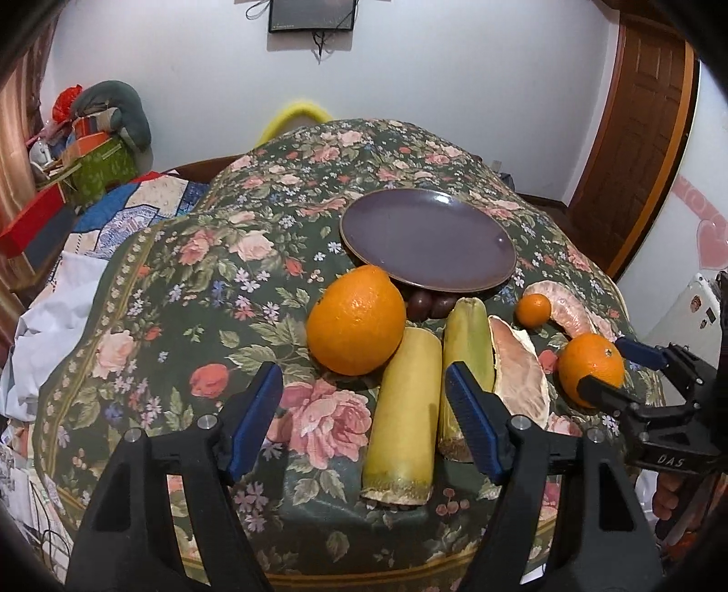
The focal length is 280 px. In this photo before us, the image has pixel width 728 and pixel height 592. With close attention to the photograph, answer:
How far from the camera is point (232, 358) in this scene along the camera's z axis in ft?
0.54

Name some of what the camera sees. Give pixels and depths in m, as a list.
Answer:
- yellow-green stalk (405,415): 0.134 m

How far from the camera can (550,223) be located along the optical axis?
39.5 centimetres

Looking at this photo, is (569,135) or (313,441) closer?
(313,441)

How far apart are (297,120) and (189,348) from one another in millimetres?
1401

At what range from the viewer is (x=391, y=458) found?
0.12 metres

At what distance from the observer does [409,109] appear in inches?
50.28

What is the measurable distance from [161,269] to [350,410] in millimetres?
258

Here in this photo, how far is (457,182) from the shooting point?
0.46m

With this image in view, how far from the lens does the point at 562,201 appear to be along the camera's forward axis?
1893 millimetres

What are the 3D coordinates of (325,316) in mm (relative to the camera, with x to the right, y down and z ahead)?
(-22, 13, 155)

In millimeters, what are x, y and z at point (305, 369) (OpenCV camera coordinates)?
(-38, 48, 172)

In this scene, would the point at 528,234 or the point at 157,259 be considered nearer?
the point at 157,259

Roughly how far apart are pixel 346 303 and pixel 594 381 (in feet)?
0.55

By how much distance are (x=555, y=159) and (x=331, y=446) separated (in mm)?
2351

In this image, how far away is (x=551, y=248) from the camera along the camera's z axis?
0.34m

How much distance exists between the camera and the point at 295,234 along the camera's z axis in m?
0.28

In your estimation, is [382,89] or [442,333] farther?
[382,89]
